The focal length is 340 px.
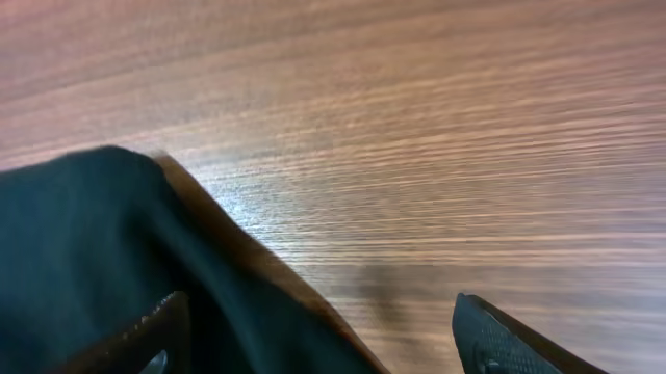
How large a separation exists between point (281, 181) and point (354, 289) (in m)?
0.061

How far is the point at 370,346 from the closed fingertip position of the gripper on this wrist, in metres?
0.057

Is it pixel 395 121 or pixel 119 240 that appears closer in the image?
pixel 395 121

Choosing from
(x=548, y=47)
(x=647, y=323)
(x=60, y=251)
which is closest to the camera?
(x=647, y=323)

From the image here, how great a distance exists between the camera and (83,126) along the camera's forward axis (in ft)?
0.713

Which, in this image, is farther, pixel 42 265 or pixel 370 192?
pixel 42 265

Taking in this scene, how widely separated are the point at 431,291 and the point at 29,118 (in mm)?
287

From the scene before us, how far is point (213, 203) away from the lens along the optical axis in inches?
6.92

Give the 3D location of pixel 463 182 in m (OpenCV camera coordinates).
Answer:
(0.055, -0.001, 0.140)

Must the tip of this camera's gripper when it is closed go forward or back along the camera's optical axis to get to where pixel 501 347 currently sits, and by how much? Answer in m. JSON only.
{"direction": "back", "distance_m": 0.023}

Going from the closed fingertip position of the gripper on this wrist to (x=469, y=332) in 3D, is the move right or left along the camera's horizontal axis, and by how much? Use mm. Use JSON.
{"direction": "right", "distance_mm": 36}

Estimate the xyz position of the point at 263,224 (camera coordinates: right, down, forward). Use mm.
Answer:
(-32, 19, 164)

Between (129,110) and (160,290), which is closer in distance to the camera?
(160,290)

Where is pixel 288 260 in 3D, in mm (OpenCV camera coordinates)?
(-19, 35, 157)

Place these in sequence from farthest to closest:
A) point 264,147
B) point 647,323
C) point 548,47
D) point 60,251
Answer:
point 60,251 > point 264,147 > point 548,47 > point 647,323

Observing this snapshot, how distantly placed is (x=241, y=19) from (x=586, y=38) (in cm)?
16.9

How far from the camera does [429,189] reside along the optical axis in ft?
0.470

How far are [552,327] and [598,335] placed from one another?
14 mm

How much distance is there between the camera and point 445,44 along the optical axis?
15.3cm

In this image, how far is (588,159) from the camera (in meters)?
0.127

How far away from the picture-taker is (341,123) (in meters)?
0.161

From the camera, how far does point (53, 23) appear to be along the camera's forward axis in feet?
0.812

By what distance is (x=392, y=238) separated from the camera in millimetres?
144

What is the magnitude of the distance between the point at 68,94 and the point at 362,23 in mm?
205

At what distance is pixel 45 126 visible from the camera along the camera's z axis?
0.230 m

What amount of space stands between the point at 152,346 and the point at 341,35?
6.08 inches

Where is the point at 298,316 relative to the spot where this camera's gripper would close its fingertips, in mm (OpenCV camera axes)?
(-14, 23, 54)
